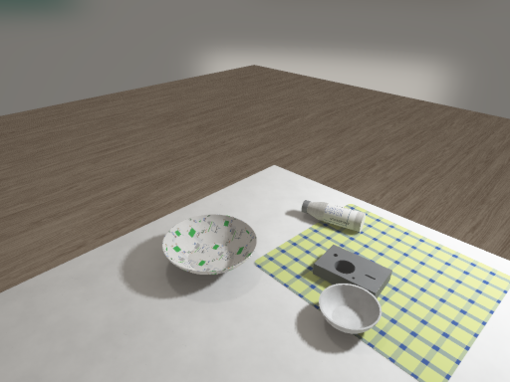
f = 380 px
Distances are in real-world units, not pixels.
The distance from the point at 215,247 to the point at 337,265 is 24.3 cm.
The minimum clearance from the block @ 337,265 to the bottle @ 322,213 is 8.8 cm.
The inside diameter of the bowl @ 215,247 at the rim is 17.7 cm.
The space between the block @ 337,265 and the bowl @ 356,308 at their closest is 1.2 cm.
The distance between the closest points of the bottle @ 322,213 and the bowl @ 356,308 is 19.5 cm.
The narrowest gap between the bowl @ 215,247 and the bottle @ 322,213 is 16.2 cm.
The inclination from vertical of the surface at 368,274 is 89°.
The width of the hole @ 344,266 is 3.8 cm.
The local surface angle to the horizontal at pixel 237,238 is 39°.
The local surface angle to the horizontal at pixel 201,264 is 0°.
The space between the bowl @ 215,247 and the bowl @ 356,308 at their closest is 14.1 cm.
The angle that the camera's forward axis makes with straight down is 60°.
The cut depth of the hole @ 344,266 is 2.2 cm.
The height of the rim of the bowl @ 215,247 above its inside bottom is 4.2 cm.
